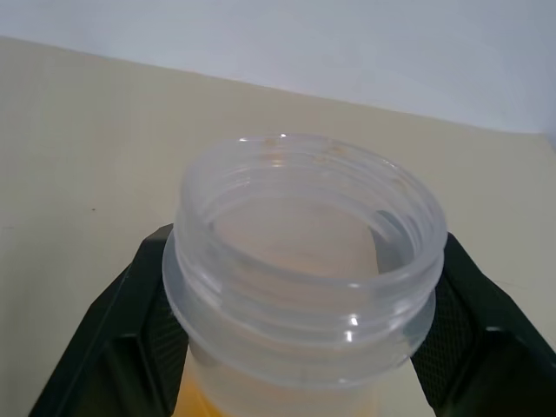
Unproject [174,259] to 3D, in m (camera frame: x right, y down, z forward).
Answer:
(-0.019, 0.010, 0.066)

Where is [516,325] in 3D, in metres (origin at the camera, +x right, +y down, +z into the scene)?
(0.043, 0.021, 0.060)

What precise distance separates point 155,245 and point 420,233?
0.05m

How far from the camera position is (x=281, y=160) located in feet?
0.26

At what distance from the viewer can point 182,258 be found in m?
0.06

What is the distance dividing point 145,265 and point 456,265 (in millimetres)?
62

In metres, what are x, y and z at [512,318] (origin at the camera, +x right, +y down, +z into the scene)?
(0.043, 0.020, 0.061)

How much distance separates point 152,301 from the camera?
59 mm

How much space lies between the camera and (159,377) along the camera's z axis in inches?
2.39

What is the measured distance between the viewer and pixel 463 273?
0.07 meters

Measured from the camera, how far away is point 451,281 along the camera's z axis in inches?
2.60

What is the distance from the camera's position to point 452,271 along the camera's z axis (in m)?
0.07

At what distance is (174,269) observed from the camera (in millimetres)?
65

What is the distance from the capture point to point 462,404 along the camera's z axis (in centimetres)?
6.4
